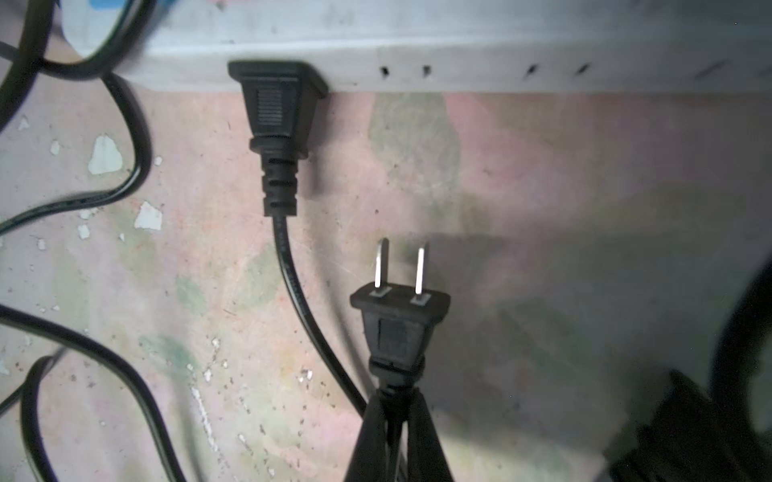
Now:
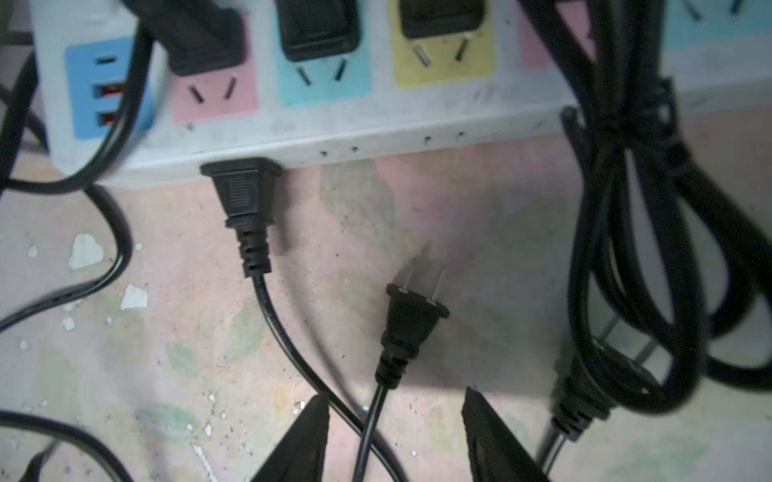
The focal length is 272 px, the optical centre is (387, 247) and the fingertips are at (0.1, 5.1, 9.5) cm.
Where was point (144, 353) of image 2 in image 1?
[153, 279]
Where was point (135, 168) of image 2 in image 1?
[155, 56]
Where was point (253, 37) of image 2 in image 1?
out of view
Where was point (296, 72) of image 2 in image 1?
out of view
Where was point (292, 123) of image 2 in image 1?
[352, 14]
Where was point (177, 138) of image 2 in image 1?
[204, 19]
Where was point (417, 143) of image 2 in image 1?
[515, 74]
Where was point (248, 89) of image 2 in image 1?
out of view
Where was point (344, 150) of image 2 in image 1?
[413, 69]
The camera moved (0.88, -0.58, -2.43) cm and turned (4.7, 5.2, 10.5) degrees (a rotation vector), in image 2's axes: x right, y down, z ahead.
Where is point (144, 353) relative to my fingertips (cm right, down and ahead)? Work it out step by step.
In image 1: (153, 279)
Lens distortion: small
Without the rotation = (153, 279) rotated by (-4.7, -5.2, -10.5) degrees = (114, 355)
Parallax in x = 114 - 144 = -30 px
Pixels from centre = 114 - 387 = -273 px
Depth = (focal length * move right - pixels from centre * move ahead) / parallax = (272 * 0.88 - (-273) * (-2.43)) / (-30) = (239.36 - 663.39) / (-30) = -424.03 / (-30) = 14.1 cm
Right of the camera ~ -12.7 cm
Down from the camera ~ 5.1 cm
From the fingertips = (right, down, depth) - fingertips = (-12.7, 5.1, 14.1) - (0.1, 5.1, 9.5) = (-12.8, 0.0, 4.6) cm
Would the fingertips close on that exact spot? no
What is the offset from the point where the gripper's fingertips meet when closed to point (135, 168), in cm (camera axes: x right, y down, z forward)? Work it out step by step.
In image 1: (155, 56)
Lens distortion: small, but non-square pixels can throw off triangulation
Depth by eye ~ 10.4 cm
Right of the camera ~ -9.7 cm
Down from the camera ~ -2.8 cm
From the fingertips = (right, down, depth) - fingertips = (-9.7, -2.8, 10.4) - (0.1, 5.1, 9.5) = (-9.8, -7.9, 0.9) cm
Would the fingertips close on that exact spot? no
